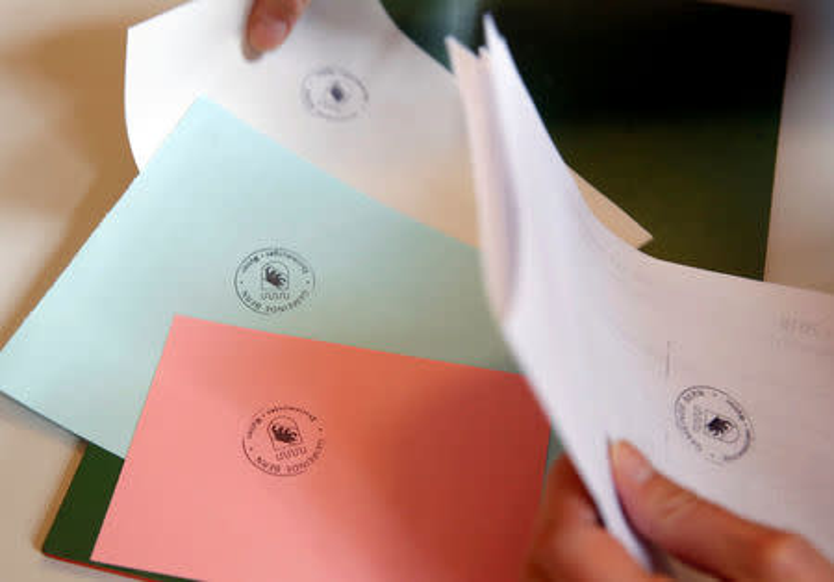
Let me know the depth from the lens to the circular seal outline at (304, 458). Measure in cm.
43.2 cm
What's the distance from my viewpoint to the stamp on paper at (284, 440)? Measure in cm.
43.3 cm
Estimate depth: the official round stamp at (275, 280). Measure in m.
0.465 m
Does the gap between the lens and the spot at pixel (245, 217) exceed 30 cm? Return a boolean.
true
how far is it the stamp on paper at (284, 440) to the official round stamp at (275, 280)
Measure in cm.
6.7 cm
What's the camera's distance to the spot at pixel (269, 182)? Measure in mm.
487 mm
